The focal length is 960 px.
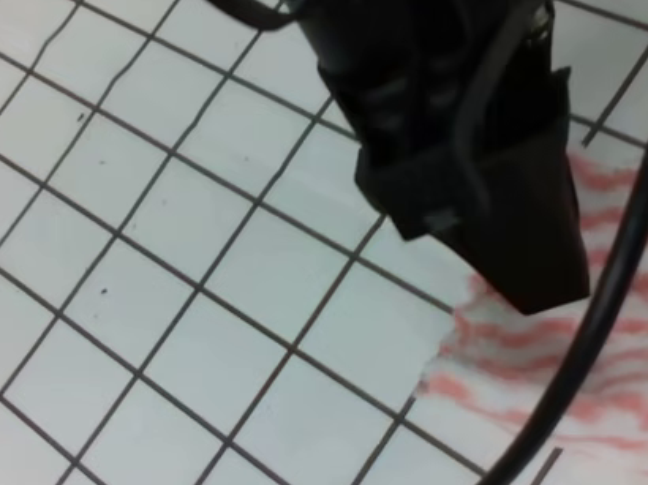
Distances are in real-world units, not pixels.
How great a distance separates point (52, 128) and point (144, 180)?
56 millimetres

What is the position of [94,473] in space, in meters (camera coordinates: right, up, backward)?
(-0.083, -0.083, -0.339)

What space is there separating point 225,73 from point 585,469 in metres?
0.210

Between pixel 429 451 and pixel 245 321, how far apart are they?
0.085 meters

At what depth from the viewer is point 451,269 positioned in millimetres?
325

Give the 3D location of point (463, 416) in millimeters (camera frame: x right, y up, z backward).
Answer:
(44, -54, -298)

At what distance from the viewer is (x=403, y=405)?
308 mm

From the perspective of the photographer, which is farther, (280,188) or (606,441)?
(280,188)

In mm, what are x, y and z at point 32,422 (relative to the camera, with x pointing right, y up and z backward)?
(-110, -68, -356)

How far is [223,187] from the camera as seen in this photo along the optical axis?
37.0 cm

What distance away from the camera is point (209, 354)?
0.343 meters

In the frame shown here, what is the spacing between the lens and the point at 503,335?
30.3 centimetres

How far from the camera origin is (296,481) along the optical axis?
12.28 inches

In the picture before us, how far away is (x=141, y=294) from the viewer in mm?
362

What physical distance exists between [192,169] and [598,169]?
15.2cm

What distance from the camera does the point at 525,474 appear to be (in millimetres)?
284

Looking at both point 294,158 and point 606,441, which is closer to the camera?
point 606,441

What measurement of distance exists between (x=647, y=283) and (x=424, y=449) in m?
0.084

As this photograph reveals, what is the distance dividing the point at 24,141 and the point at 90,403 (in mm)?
126

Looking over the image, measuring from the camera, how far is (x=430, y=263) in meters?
0.329
